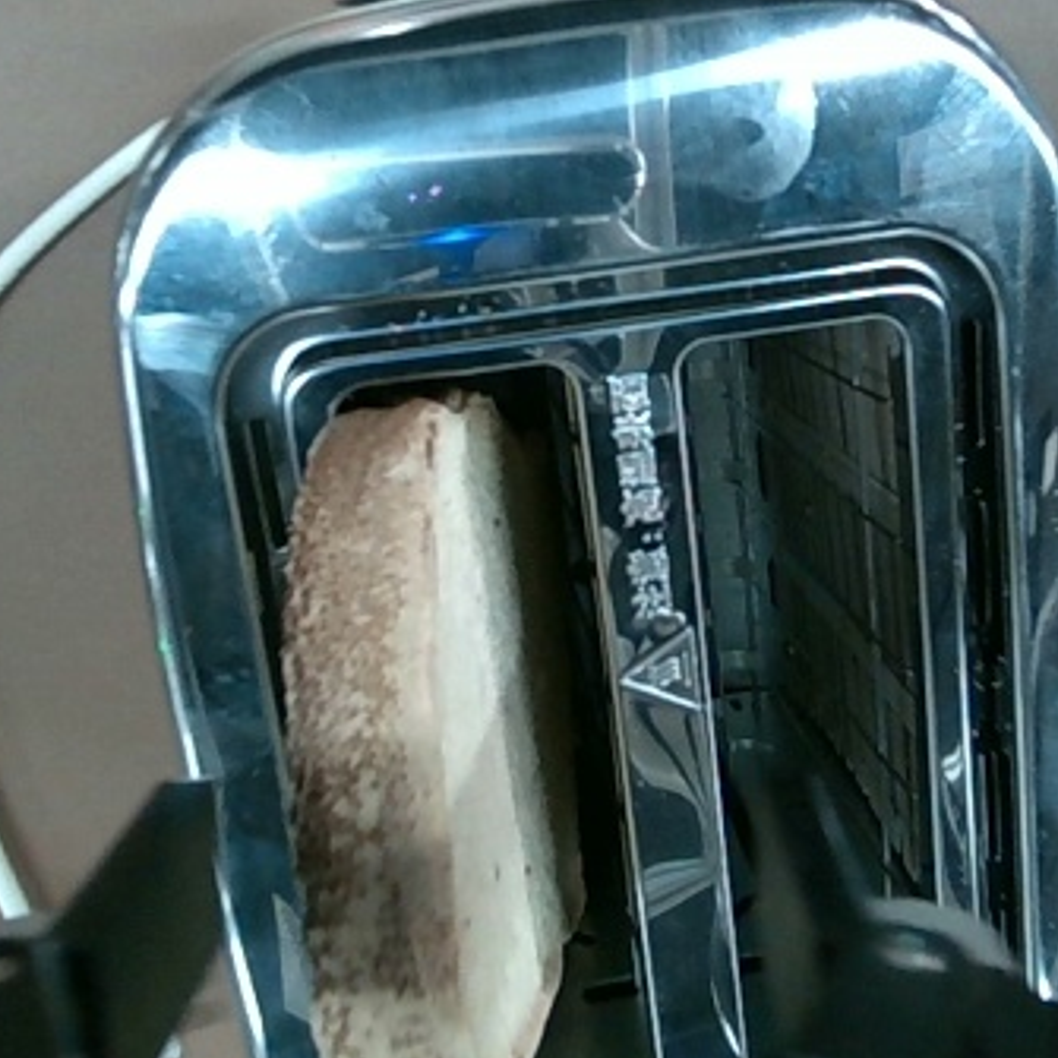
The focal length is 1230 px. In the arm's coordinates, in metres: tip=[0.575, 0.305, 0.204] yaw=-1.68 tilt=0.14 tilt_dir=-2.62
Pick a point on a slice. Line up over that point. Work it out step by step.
Slice: at (421, 652)
Spot straight below the gripper: (492, 827)
Error right in the image ≈ -0.007 m
Error up in the image ≈ 0.029 m
Image right, in the arm's axes = (cos(yaw), sin(yaw)) = (cos(-1.68), sin(-1.68)) = (-0.109, -0.994)
Image up, in the arm's axes = (-sin(yaw), cos(yaw)) = (0.994, -0.109)
Move = error right × image right + error up × image up = -0.007 × (-0.109, -0.994) + 0.029 × (0.994, -0.109) = (0.030, 0.004) m
Target = tip + move = (0.575, 0.305) + (0.030, 0.004) = (0.605, 0.309) m
Length of the move = √(0.030² + 0.004²) = 0.030 m
Already lined up (within 0.02 m)? 0.030 ≥ 0.02, so no
